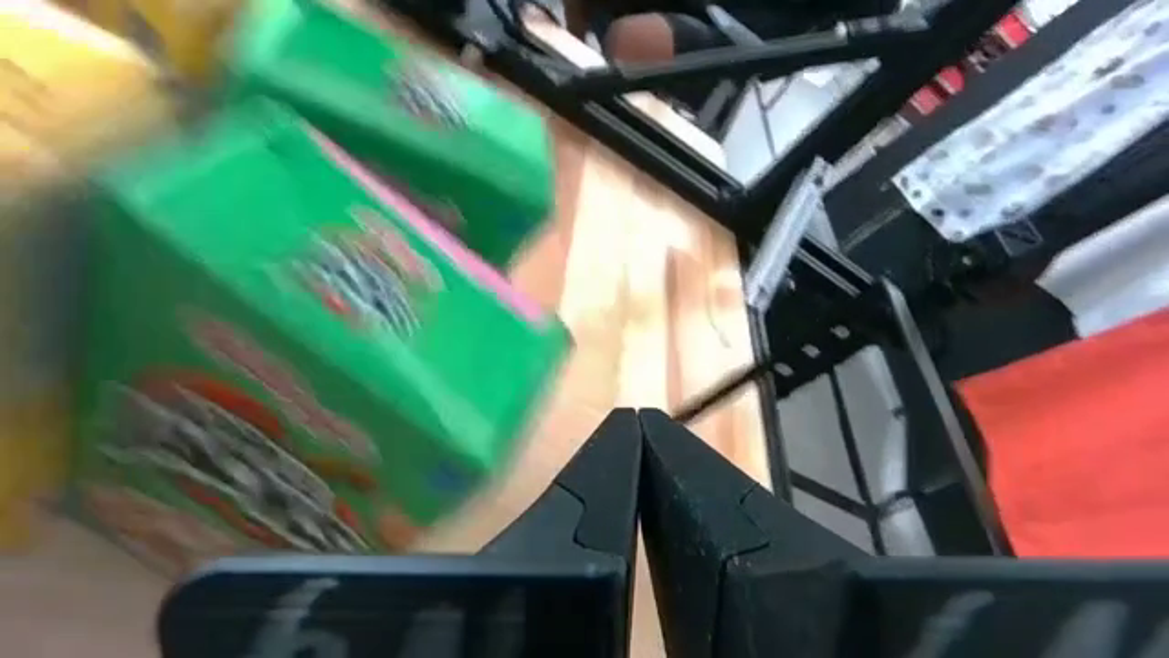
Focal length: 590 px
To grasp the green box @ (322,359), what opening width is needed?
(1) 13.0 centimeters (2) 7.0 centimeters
2
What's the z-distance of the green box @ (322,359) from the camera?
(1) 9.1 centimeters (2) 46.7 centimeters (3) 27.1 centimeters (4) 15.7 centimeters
1
